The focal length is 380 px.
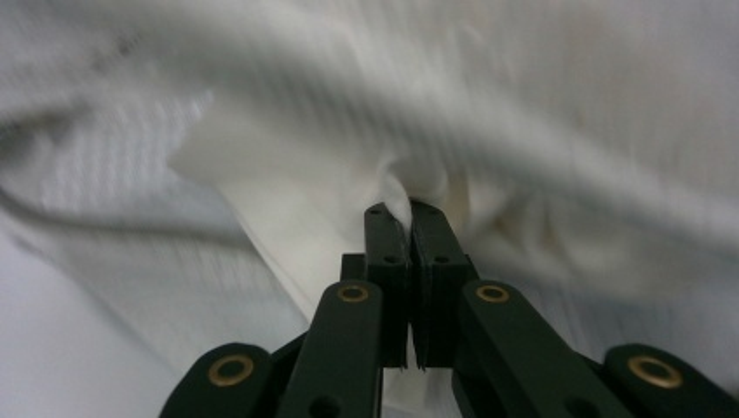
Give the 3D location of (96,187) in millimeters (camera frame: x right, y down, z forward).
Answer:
(-109, -9, 151)

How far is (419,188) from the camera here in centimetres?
12.0

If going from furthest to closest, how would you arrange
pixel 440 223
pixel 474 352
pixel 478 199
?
pixel 478 199, pixel 440 223, pixel 474 352

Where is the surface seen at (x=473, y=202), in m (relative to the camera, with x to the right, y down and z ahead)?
(0.035, -0.002, 0.127)

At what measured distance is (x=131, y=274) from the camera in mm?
148

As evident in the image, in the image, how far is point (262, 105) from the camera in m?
0.146

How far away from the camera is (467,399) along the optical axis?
0.069 metres

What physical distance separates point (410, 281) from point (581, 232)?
0.248 ft

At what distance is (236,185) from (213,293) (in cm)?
4.3

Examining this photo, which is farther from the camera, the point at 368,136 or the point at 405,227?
the point at 368,136

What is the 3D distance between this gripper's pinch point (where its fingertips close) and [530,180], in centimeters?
4.8

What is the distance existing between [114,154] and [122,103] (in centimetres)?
2.4

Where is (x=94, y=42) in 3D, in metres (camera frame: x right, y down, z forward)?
(-0.121, -0.074, 0.167)

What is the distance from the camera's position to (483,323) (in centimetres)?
6.2

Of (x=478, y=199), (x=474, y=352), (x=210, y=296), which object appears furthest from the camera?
(x=210, y=296)

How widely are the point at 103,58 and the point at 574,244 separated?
8.22 inches

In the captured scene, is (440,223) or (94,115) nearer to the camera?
(440,223)

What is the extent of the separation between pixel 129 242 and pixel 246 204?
0.182ft

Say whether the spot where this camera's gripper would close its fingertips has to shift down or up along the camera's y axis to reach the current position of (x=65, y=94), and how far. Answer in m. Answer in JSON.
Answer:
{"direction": "up", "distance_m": 0.056}

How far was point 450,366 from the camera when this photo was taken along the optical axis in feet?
0.265

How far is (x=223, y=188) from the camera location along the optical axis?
0.472 ft

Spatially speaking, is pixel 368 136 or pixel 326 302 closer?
pixel 326 302

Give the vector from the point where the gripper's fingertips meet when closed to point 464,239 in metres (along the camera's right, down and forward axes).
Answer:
(0.023, 0.004, 0.016)

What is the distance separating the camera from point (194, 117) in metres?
0.157

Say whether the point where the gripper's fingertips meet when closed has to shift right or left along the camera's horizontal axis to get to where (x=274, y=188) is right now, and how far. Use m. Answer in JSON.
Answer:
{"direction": "left", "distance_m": 0.045}

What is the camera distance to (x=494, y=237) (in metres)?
0.133
